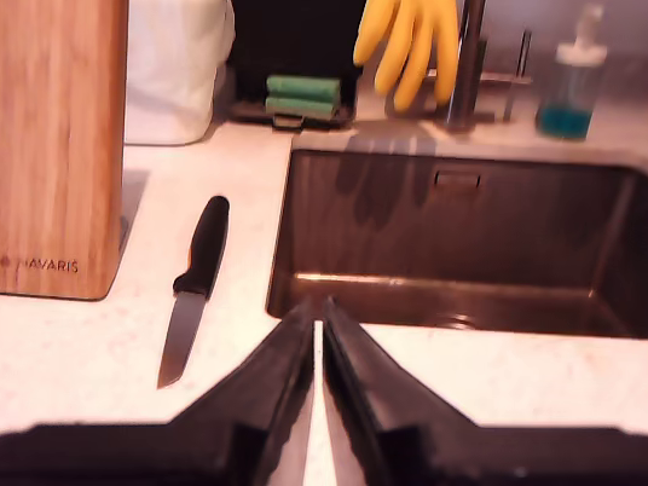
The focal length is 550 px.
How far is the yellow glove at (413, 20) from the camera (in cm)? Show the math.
Real size ~ 9.8 cm
Edges: (363, 14), (457, 26)
Apparent size = sqrt((457 - 363)**2 + (26 - 14)**2) = 95 px
Depth = focal length * real size / apparent size = 550 * 9.8 / 95 = 56.7 cm
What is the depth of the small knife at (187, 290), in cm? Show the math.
Real size ~ 2.4 cm
Edges: (173, 285), (209, 298)
Apparent size = sqrt((209 - 173)**2 + (298 - 285)**2) = 38 px
Depth = focal length * real size / apparent size = 550 * 2.4 / 38 = 34.7 cm
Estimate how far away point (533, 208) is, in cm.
72.4
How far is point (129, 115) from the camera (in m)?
0.602
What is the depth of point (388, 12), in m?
0.563
